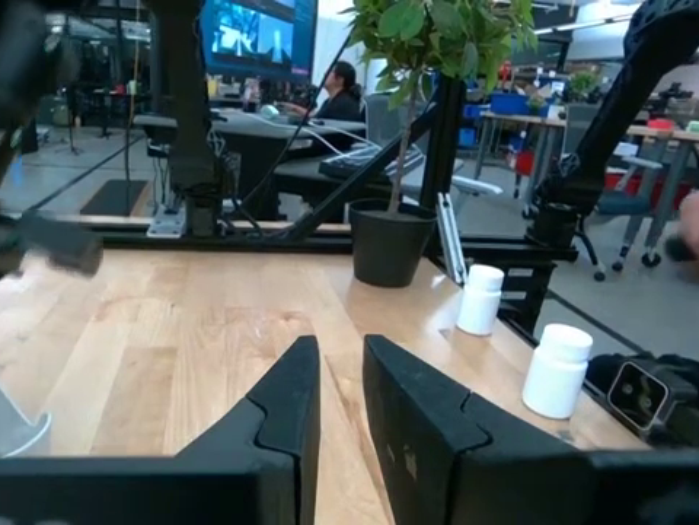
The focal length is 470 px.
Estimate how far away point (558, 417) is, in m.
0.395
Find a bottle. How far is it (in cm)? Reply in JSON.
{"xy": [557, 372], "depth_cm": 38.3}
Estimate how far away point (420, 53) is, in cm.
56.8
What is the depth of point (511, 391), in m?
0.430
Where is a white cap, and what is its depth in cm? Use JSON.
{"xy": [567, 341], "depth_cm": 37.7}
